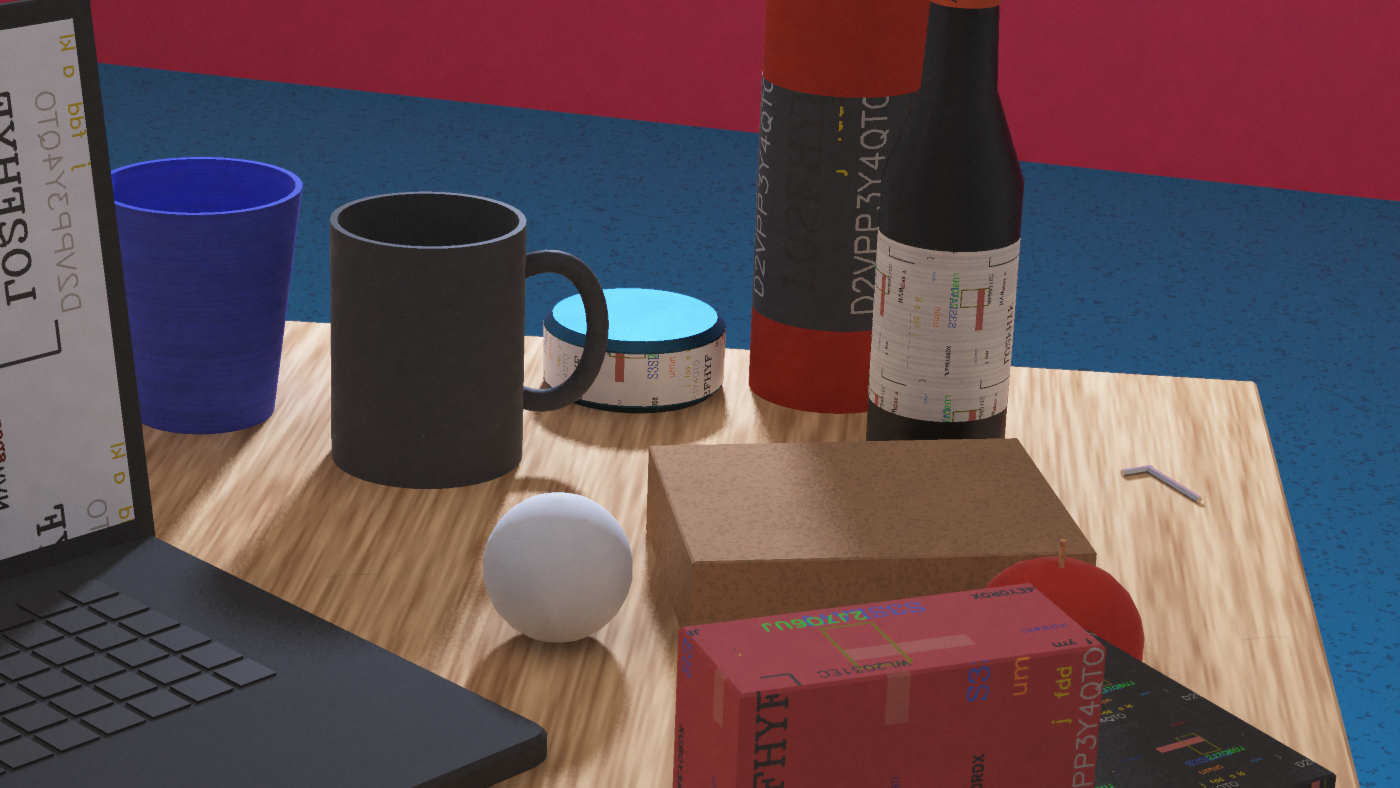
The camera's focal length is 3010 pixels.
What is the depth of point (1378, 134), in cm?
440.0
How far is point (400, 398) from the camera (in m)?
1.272
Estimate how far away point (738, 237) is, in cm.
413.3
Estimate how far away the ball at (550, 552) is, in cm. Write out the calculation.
Real size ~ 5.6 cm
Opposite edges: (524, 500), (591, 633)
Size in pixels = sqrt((591 - 524)**2 + (633 - 500)**2) = 149 px
Distance = focal length * real size / size in pixels = 3010 * 5.6 / 149 = 113.1 cm
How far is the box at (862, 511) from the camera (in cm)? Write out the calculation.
Real size ~ 16.2 cm
Opposite edges: (649, 539), (1050, 487)
Size in pixels = sqrt((1050 - 649)**2 + (539 - 487)**2) = 404 px
Distance = focal length * real size / size in pixels = 3010 * 16.2 / 404 = 120.7 cm
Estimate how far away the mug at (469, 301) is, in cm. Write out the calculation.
Real size ~ 13.1 cm
Opposite edges: (469, 195), (469, 485)
Size in pixels = 485 - 195 = 290 px
Distance = focal length * real size / size in pixels = 3010 * 13.1 / 290 = 136.0 cm
